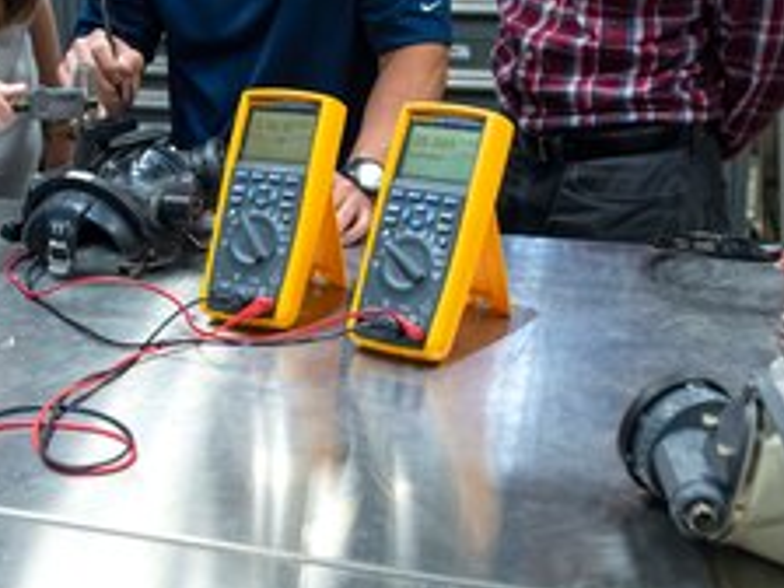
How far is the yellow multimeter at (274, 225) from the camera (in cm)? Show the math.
Edges: (301, 91), (266, 330)
Real size ~ 21.9 cm
Size in the image = sqrt((301 - 266)**2 + (330 - 91)**2) = 242 px
Focal length ~ 1350 px
Depth = focal length * real size / size in the image = 1350 * 21.9 / 242 = 122.2 cm
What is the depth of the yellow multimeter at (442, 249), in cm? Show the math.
Edges: (440, 102), (429, 365)
Real size ~ 22.4 cm
Size in the image = sqrt((440 - 429)**2 + (365 - 102)**2) = 263 px
Depth = focal length * real size / size in the image = 1350 * 22.4 / 263 = 115.0 cm
